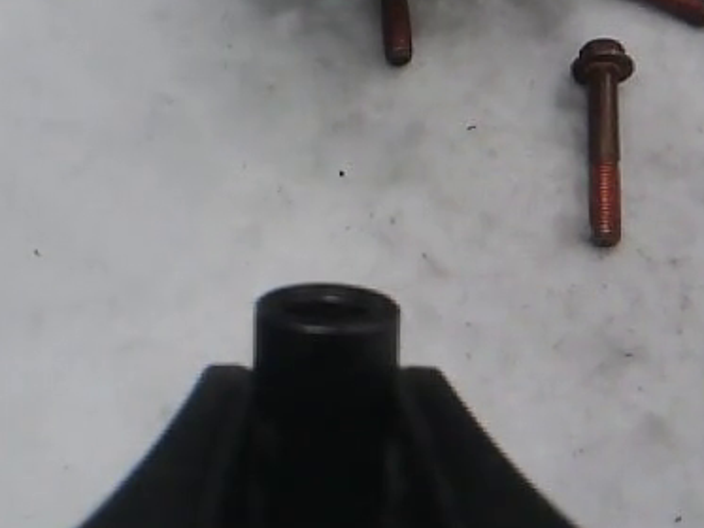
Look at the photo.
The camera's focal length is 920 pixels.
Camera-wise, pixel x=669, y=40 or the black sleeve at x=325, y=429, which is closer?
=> the black sleeve at x=325, y=429
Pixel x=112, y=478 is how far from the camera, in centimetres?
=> about 24.5 centimetres
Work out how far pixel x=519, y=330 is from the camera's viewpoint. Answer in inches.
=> about 11.2 inches
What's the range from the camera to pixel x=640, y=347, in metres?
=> about 0.288 metres
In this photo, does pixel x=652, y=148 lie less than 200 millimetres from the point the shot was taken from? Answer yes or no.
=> no
